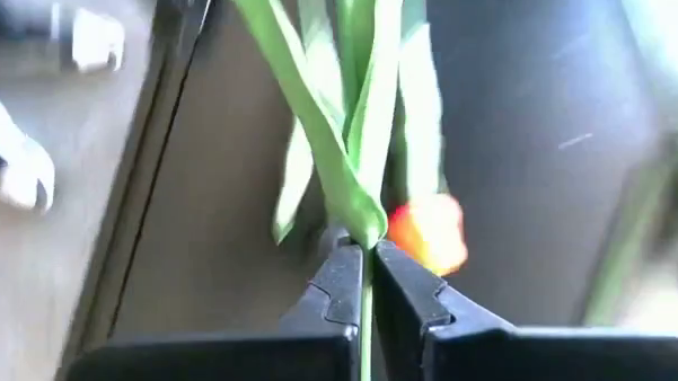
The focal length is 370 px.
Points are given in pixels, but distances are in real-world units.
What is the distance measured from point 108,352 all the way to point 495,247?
0.779ft

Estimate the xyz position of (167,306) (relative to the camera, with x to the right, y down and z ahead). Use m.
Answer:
(-0.096, 0.065, 0.204)

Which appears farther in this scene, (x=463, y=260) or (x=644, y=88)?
(x=644, y=88)

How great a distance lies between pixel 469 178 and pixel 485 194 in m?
0.015

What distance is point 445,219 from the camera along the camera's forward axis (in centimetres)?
19.8

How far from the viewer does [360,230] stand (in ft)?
0.353

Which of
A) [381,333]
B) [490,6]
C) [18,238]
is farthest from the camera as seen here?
[490,6]

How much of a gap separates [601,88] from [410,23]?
14.5 cm

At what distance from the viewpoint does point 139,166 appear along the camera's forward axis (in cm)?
20.4

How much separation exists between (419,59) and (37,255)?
0.800 ft

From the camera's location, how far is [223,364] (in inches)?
1.38

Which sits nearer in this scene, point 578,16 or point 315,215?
point 315,215

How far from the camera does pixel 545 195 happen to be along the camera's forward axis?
0.797 feet

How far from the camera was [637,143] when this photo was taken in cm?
25.5

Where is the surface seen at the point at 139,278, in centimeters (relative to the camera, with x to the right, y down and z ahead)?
(-11.1, 4.9, 20.2)

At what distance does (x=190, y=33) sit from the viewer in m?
0.207

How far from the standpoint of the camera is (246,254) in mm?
212
